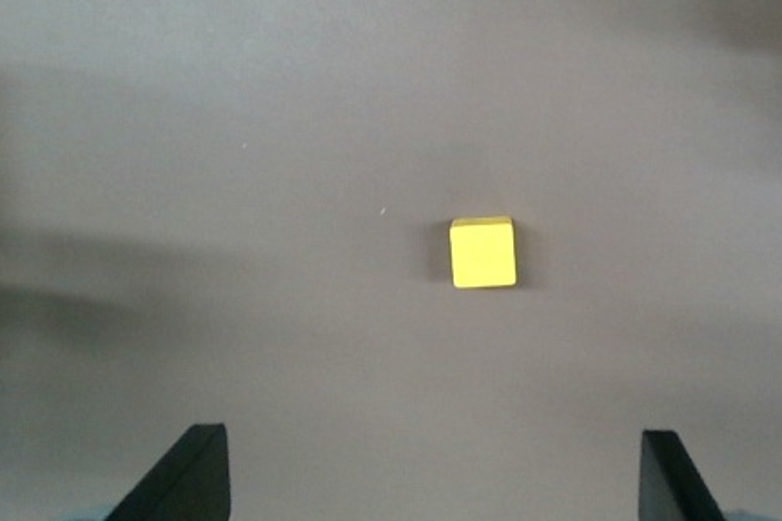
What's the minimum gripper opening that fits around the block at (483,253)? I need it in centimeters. 5.2 centimetres
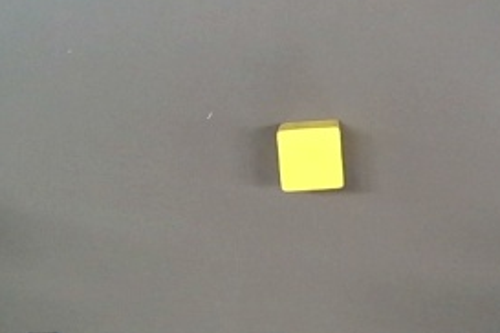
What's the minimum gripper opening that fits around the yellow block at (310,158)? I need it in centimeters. 5.3 centimetres
